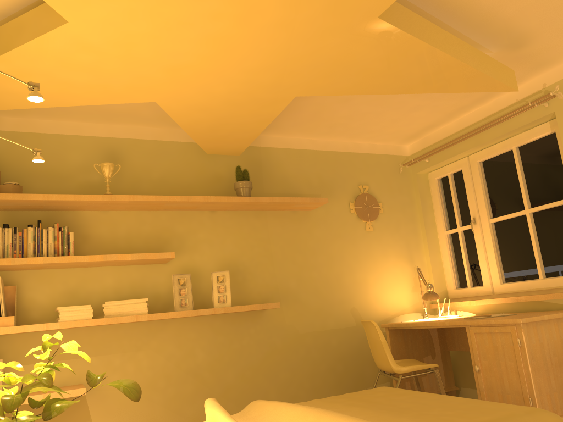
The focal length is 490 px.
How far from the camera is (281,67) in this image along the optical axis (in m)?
2.56

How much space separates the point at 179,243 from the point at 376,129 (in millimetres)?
1991

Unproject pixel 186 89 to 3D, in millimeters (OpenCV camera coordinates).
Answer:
(-525, -674, 2698)

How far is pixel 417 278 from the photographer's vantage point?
4.55 metres

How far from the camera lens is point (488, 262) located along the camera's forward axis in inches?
164

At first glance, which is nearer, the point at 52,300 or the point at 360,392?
the point at 360,392

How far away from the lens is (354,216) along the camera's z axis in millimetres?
4412

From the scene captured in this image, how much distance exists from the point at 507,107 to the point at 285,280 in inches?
87.7

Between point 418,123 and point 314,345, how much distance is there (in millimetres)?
2108

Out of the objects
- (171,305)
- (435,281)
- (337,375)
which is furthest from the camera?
(435,281)

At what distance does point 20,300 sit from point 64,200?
2.31ft

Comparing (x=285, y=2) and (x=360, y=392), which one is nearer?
(x=285, y=2)

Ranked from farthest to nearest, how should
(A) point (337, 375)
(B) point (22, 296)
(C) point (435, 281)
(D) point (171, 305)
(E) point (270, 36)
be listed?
(C) point (435, 281)
(A) point (337, 375)
(D) point (171, 305)
(B) point (22, 296)
(E) point (270, 36)

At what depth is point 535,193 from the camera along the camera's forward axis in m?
3.78

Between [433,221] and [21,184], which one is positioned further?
[433,221]

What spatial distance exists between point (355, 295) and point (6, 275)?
2.66 meters

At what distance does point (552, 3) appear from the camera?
2669 mm

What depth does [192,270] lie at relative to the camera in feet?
12.0

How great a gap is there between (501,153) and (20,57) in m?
3.53

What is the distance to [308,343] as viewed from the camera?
3.93 m

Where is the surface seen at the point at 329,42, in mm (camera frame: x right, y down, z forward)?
(231, -821, 2367)

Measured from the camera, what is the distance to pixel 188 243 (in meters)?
3.70

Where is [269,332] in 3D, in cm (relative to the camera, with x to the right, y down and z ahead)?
(-9, 95, 381)
